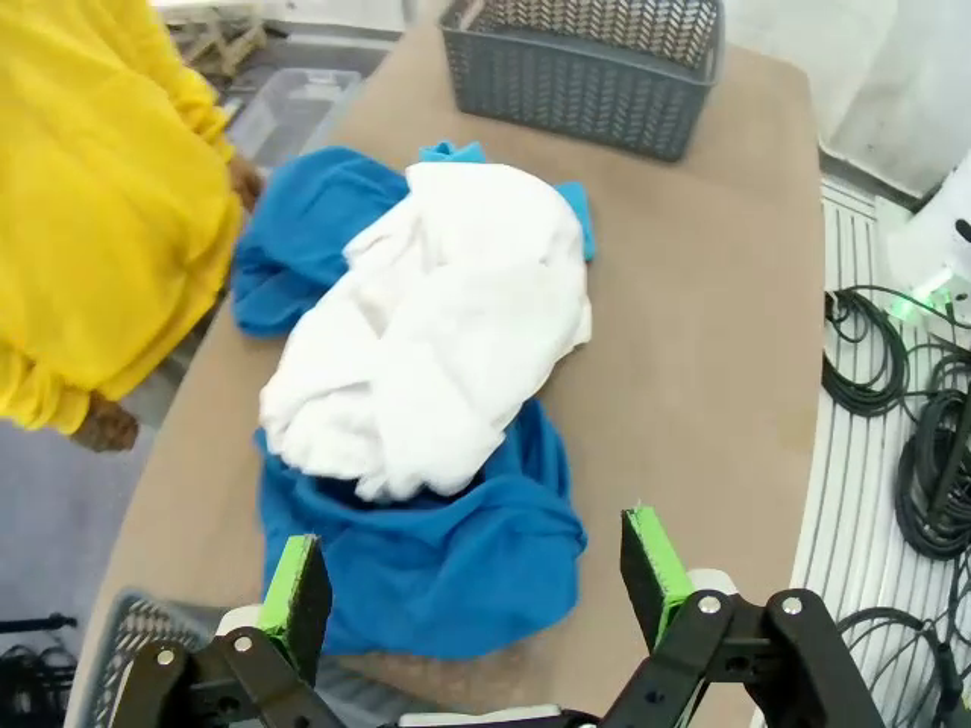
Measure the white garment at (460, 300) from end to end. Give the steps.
Actual span ≈ 27.3 cm
Edges: (322, 475), (552, 186)
Span in the image = √((552 − 322)² + (475 − 186)²) = 369 px
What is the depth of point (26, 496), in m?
1.323
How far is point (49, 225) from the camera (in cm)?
40.1
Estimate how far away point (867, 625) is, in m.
0.494
